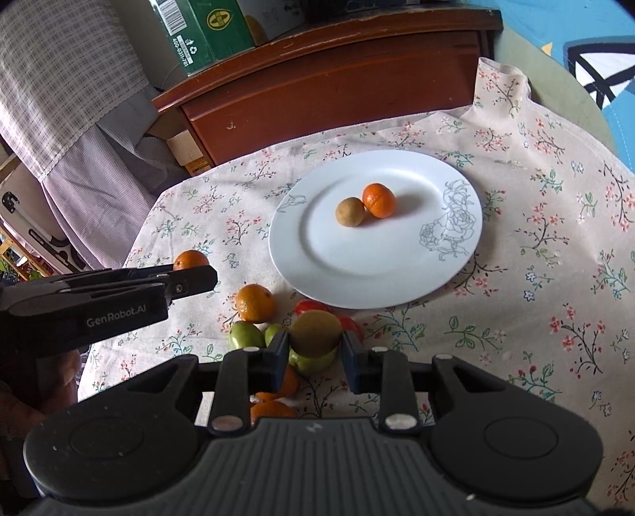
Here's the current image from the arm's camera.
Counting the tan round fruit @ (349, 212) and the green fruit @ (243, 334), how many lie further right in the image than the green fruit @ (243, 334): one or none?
one
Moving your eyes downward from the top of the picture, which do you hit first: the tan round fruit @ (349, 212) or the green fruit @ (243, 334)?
the tan round fruit
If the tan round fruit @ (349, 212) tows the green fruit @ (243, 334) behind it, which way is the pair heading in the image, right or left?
right
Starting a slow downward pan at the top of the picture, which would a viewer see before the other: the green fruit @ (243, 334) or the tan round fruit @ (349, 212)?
the tan round fruit
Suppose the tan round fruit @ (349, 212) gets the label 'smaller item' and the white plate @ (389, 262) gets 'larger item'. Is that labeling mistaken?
no
